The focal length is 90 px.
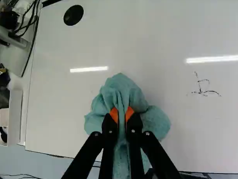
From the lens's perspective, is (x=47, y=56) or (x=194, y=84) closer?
(x=194, y=84)

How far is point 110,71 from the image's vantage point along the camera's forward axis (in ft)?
0.956

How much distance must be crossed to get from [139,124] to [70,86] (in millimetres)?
286

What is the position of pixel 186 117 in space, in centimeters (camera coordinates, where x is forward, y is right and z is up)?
(21.9, 16.5, -6.7)

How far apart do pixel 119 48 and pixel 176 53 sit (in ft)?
0.531

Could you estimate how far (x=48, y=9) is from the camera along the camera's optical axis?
417 mm

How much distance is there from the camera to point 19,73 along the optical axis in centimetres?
45.0

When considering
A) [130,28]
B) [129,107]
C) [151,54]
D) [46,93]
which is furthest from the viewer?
[46,93]

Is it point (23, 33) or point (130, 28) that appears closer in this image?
point (130, 28)

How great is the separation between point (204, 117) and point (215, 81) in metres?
0.093

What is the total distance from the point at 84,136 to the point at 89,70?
20.9 cm

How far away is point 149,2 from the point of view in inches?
11.64

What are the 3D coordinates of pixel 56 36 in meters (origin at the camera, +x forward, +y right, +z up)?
(0.375, -0.245, 0.209)

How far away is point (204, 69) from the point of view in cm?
22.6

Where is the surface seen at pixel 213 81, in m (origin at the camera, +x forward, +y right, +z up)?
(0.217, 0.228, 0.021)

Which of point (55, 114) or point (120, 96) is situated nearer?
point (120, 96)

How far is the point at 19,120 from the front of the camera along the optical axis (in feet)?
1.276

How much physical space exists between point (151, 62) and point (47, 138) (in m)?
0.417

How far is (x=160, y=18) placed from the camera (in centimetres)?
27.8

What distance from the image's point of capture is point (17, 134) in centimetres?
38.0

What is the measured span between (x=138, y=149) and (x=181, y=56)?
0.255m

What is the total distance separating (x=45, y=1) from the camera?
1.410 ft

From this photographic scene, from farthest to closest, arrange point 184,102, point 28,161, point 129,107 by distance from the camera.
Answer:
point 28,161
point 184,102
point 129,107
